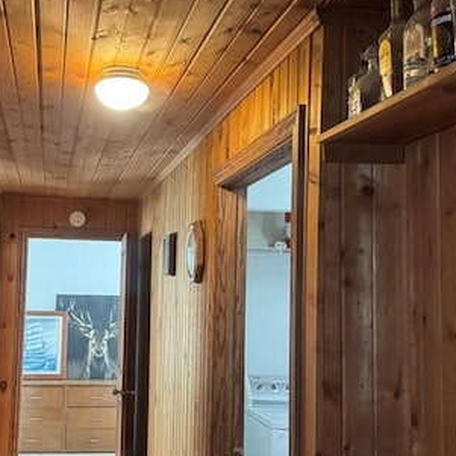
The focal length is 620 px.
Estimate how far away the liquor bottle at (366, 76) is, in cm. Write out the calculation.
Edge pixels: (367, 47), (363, 111)
Real span ≈ 15.8 cm
Span in pixels = sqrt((367 - 363)^2 + (111 - 47)^2) = 64 px
Distance from the camera = focal length * real span / span in pixels = 620 * 15.8 / 64 = 153.1 cm
